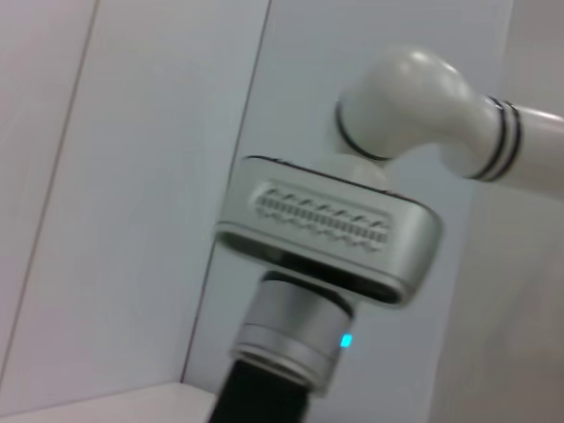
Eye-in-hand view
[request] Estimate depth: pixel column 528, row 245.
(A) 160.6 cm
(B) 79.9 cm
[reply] (A) 160.6 cm
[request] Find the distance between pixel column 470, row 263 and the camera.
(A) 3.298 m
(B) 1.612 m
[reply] (B) 1.612 m
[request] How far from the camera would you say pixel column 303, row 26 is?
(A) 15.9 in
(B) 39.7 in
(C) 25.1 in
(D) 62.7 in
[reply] (B) 39.7 in
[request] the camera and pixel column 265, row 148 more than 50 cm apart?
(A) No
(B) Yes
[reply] (B) Yes
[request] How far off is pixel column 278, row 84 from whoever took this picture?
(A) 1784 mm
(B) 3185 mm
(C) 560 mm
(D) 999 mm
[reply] (D) 999 mm
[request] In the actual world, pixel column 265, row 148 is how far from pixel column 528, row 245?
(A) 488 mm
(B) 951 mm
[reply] (B) 951 mm
